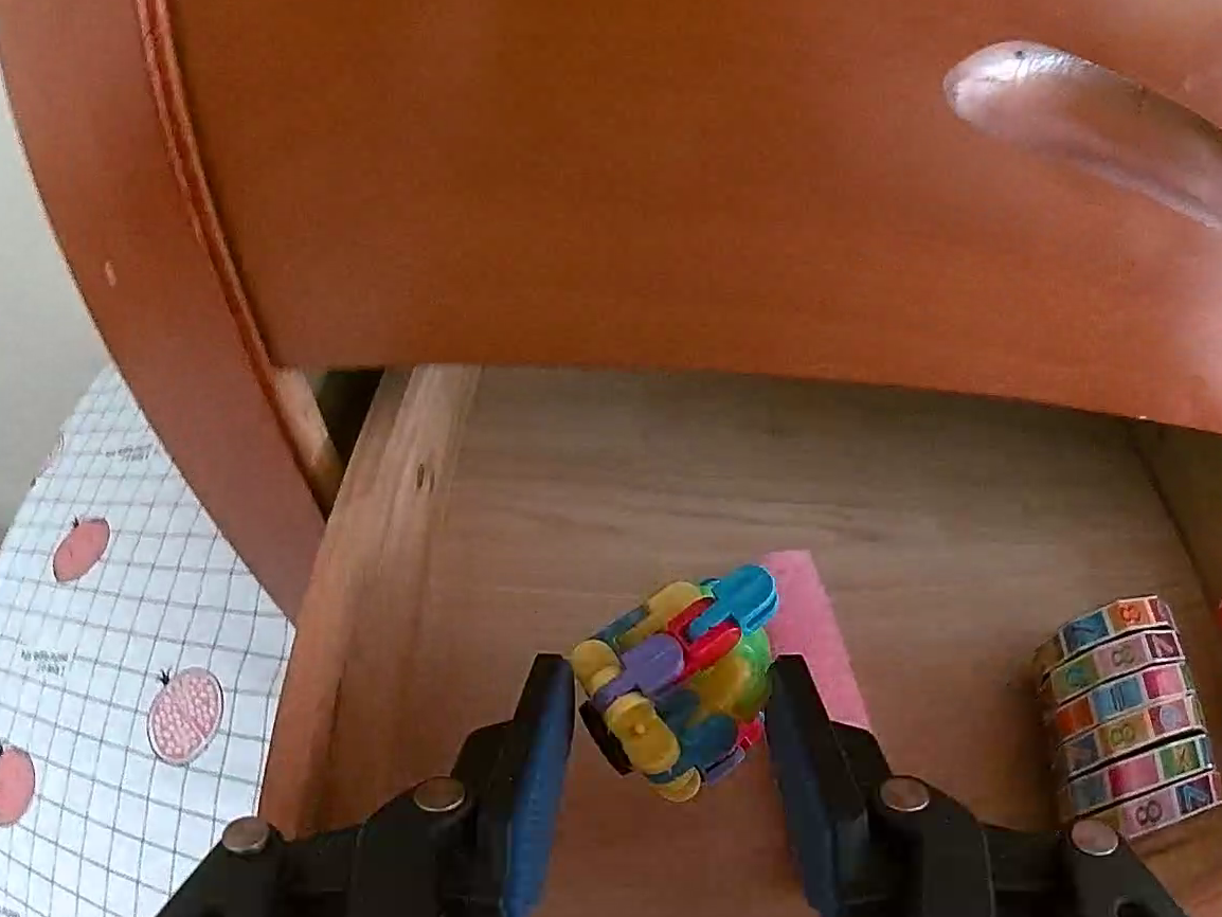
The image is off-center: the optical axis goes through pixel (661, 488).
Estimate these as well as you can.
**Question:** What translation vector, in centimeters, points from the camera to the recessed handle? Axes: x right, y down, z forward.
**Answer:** (7.2, -7.5, 8.7)

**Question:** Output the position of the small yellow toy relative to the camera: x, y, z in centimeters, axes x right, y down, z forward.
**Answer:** (0.2, 3.2, 11.7)

